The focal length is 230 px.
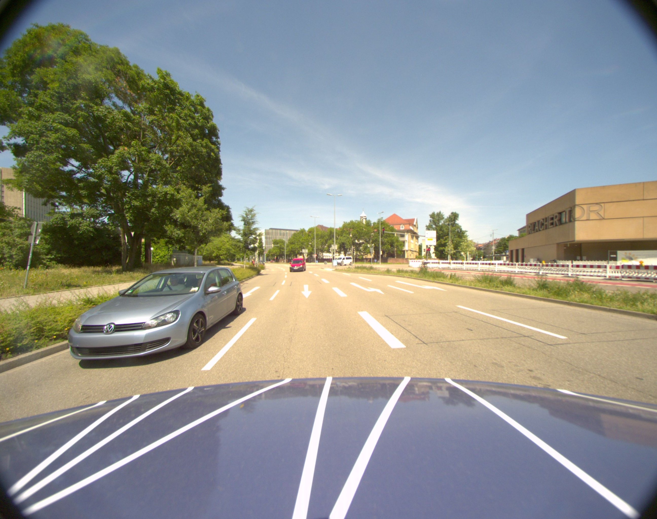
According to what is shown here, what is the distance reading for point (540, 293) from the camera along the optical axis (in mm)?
9190

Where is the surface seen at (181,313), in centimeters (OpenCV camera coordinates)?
(-259, 90, 402)

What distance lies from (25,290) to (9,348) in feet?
31.7

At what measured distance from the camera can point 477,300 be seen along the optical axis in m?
8.69

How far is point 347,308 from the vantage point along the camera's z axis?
8032 millimetres

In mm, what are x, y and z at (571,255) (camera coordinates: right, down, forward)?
(24716, -699, 23575)

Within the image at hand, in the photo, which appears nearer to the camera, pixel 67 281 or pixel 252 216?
pixel 67 281

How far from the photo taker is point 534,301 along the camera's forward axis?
7795 mm

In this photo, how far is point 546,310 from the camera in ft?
23.0

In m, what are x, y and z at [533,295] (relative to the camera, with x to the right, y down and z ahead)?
(7.85, 1.29, 8.88)

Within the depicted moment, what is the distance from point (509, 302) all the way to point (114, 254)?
36.3m

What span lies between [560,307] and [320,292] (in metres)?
8.84

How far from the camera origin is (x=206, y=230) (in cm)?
1051

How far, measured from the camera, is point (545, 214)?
2664 centimetres

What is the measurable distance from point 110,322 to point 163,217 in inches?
694

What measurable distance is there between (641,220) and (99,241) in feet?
164

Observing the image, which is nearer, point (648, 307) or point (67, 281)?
point (648, 307)

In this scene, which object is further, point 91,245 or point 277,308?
point 91,245

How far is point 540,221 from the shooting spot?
93.9 ft

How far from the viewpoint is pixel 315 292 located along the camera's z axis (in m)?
12.0

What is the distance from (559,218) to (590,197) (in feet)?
11.9

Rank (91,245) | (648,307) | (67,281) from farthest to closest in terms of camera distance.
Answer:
1. (91,245)
2. (67,281)
3. (648,307)

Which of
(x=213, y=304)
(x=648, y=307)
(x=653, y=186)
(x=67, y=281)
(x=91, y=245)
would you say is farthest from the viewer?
(x=91, y=245)
